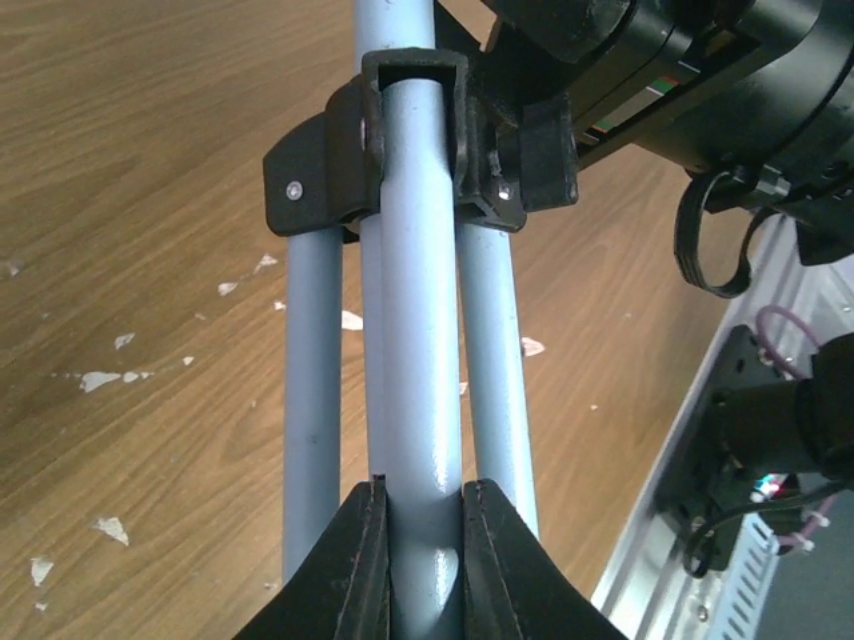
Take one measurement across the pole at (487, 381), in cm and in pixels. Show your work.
Physical size ≈ 1.2 cm
Endpoints: (469, 383), (522, 378)
Size in pixels = √((522 - 469)² + (383 - 378)²) = 53 px
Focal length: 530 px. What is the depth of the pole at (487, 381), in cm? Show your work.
Distance from the camera = focal length × physical size / size in pixels = 530 × 1.2 / 53 = 12.0 cm
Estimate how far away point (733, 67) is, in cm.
10.3
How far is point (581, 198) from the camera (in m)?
0.40
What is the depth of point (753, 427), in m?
0.35
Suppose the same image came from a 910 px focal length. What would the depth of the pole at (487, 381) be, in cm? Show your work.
Distance from the camera = focal length × physical size / size in pixels = 910 × 1.2 / 53 = 20.6 cm
